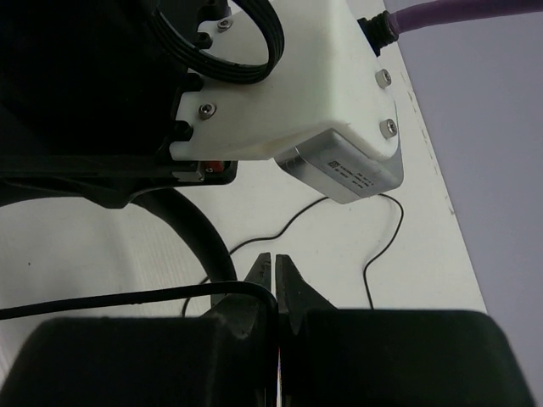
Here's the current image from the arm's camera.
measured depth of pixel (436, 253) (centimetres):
59
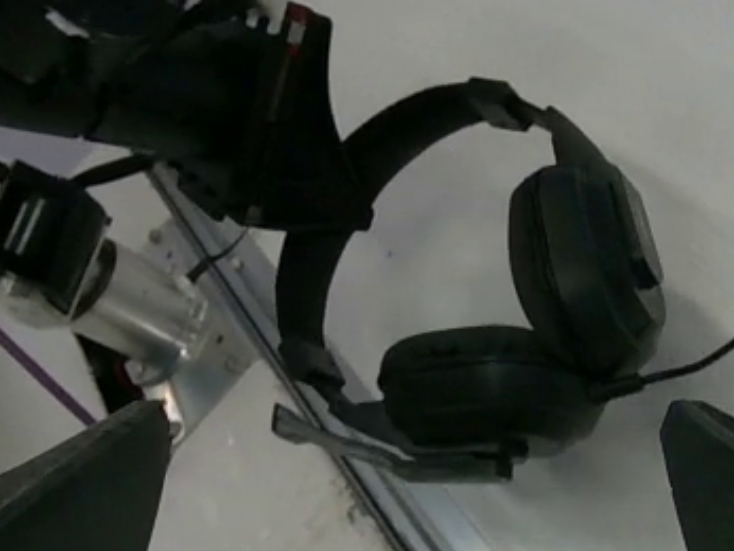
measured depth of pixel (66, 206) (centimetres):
51
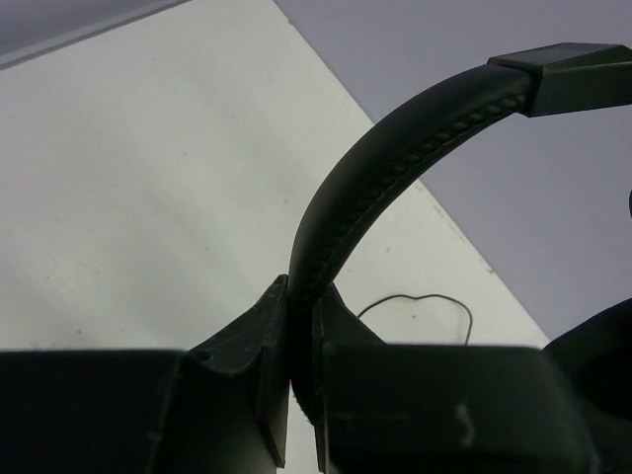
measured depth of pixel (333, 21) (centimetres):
60
